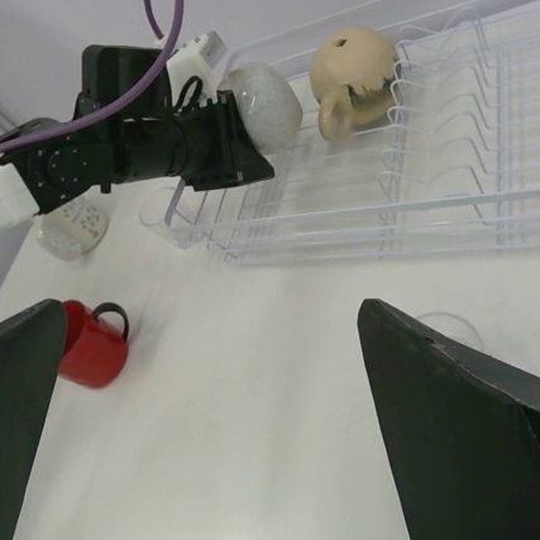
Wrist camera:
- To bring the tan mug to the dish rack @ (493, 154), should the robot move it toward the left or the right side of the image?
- right
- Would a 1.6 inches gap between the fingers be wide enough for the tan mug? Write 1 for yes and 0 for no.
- 0
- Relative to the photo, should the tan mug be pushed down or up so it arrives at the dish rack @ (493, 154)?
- down
